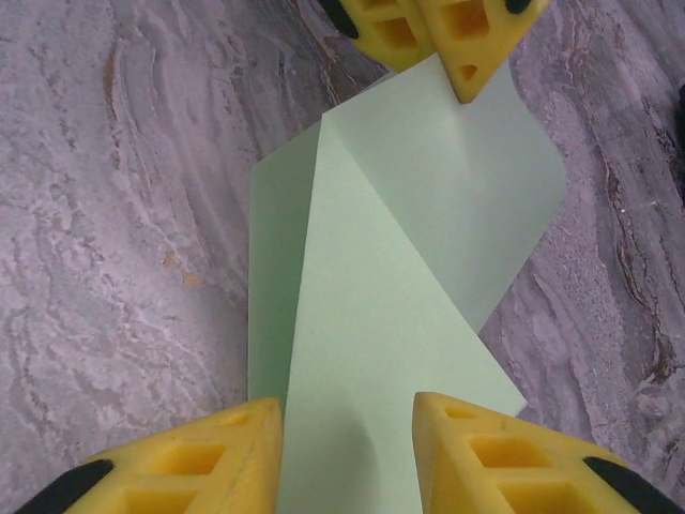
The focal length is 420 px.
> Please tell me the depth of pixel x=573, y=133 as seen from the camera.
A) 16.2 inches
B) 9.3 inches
B)
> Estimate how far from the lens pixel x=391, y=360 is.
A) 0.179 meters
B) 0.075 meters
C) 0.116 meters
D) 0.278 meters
C)
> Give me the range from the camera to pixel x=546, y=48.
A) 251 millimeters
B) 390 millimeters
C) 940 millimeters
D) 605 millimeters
A)
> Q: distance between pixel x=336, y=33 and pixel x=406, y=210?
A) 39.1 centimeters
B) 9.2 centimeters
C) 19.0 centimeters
B)
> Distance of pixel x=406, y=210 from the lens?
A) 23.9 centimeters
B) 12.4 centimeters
B)
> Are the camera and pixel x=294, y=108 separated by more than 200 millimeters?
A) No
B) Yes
A)
